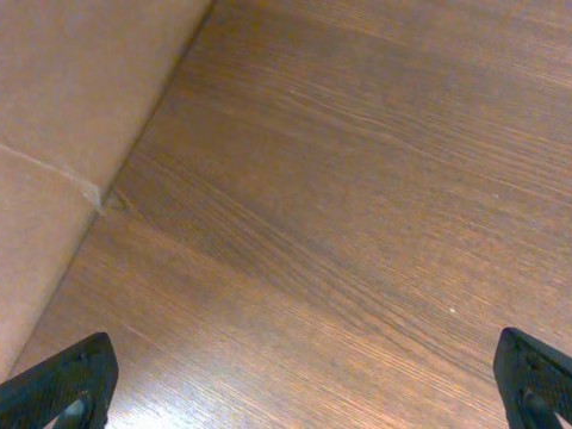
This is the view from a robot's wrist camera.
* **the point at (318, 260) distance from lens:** 14.1 inches
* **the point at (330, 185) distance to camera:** 14.6 inches
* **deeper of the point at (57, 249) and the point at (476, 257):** the point at (57, 249)
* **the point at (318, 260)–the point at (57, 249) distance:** 10.7 inches
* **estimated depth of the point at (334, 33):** 16.3 inches
